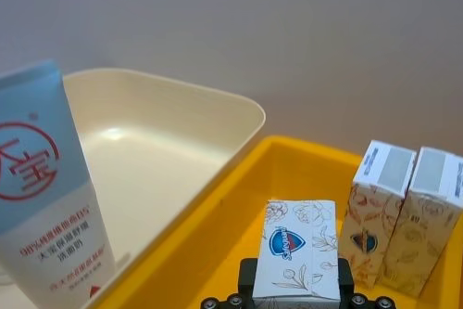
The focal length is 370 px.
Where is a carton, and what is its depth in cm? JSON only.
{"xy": [296, 280], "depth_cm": 15.1}
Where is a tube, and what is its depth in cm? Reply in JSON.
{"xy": [40, 225], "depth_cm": 18.9}
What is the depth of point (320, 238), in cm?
16.4
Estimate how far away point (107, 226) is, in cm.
34.4
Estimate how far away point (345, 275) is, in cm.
15.8
